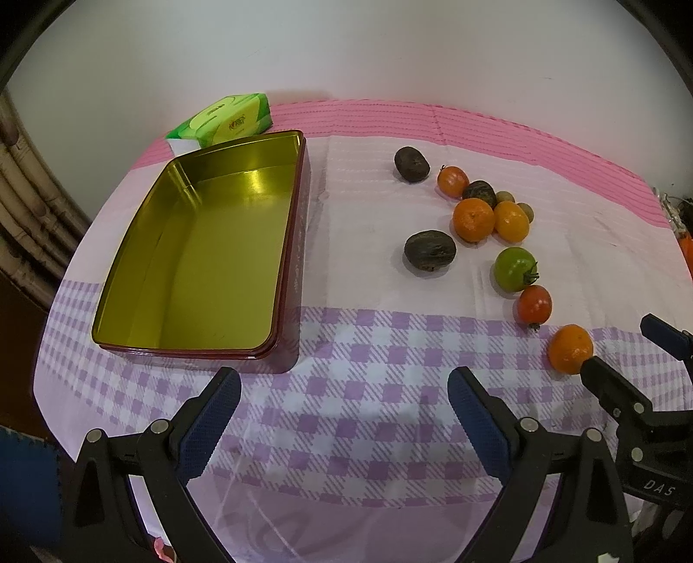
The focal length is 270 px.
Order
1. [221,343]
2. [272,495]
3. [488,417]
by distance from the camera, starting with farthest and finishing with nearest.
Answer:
[221,343] → [272,495] → [488,417]

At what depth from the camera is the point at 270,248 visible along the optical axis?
0.755ft

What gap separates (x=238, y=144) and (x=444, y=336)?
287mm

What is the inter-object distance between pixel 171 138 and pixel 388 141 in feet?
1.002

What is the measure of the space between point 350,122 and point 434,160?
0.489 feet

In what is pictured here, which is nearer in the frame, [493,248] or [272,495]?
[272,495]

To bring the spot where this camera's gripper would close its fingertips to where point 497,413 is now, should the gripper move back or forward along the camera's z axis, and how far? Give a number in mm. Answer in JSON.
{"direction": "back", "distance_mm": 59}

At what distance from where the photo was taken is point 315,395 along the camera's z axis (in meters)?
0.170

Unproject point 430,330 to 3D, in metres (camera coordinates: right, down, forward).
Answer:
(0.062, 0.026, 0.186)

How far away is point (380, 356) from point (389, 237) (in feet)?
0.347

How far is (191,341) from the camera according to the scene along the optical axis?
0.192m

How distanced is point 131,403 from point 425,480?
24.5cm

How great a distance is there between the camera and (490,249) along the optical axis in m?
0.218

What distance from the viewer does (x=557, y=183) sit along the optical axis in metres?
0.265

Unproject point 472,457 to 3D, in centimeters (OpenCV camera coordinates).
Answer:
(8.6, 11.0, 14.1)

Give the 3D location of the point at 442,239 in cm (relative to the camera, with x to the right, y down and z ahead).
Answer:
(7.4, -4.2, 19.1)

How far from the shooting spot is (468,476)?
13.4 cm

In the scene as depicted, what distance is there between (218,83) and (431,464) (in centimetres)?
62.5

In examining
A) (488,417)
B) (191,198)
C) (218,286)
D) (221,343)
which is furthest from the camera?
(191,198)

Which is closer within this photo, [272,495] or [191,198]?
[272,495]

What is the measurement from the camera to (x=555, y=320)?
0.595ft

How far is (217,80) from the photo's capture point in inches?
13.39

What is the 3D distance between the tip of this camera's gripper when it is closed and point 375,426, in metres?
0.061

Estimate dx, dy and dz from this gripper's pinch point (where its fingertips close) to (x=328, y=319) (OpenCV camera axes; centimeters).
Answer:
(-1.2, -1.6, 6.5)

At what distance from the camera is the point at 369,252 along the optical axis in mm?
222

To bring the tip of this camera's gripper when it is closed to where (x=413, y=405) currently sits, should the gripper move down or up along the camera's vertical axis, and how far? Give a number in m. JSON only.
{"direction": "down", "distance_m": 0.039}
